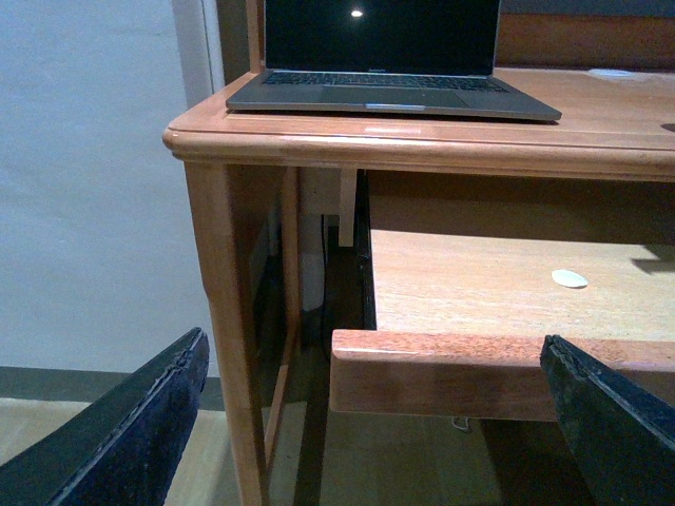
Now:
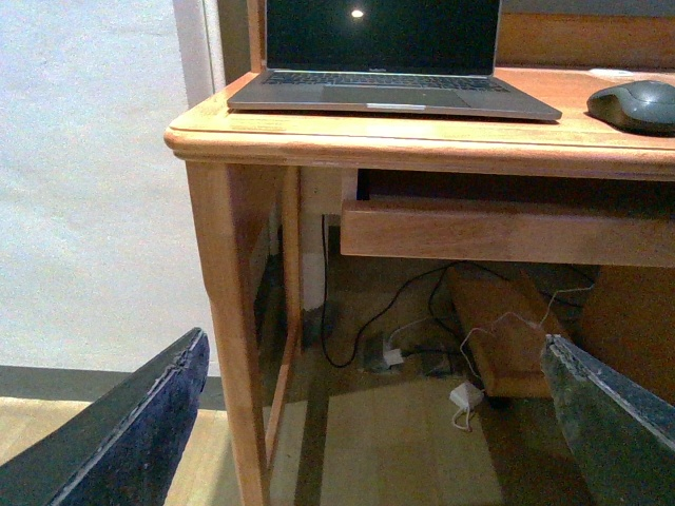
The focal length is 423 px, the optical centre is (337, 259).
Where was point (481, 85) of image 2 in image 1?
[480, 86]
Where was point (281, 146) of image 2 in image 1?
[279, 146]
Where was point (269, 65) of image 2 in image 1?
[268, 66]
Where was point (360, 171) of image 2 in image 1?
[359, 172]
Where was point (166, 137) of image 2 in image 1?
[164, 138]
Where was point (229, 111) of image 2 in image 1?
[228, 111]
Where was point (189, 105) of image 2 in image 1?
[188, 106]
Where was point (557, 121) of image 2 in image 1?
[557, 122]
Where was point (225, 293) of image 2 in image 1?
[223, 294]
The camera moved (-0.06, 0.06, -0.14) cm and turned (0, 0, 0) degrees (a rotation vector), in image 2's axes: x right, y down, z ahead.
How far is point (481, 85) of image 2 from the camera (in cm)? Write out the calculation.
Same point in image 1: (480, 86)
Lens distortion: small
With the camera's turn undone = (480, 86) rotated by (0, 0, 0) degrees = (480, 86)
Disparity in x = 480 - 481 = -1 px, too small to triangulate
Depth ≈ 48.4 cm
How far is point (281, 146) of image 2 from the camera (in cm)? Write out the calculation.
Same point in image 1: (279, 146)
Lens distortion: small
With the camera's turn undone = (279, 146) rotated by (0, 0, 0) degrees = (279, 146)
Disparity in x = 279 - 281 = -2 px, too small to triangulate
Depth ≈ 32.6 cm
